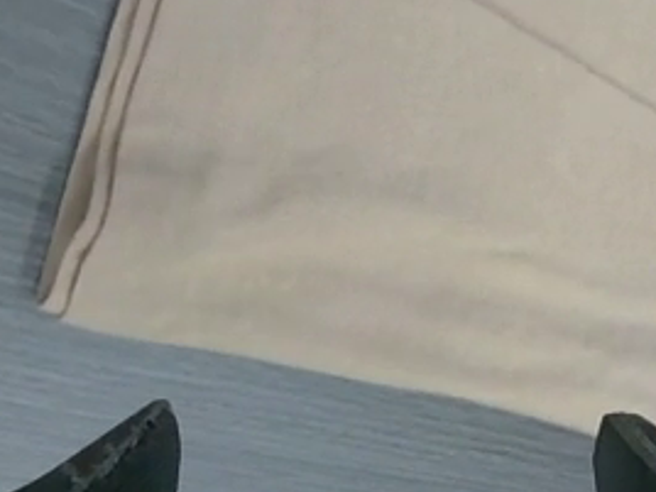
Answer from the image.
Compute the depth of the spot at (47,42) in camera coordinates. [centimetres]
27.2 centimetres
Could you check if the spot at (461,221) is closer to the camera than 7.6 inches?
no
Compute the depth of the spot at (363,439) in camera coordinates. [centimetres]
33.6 centimetres
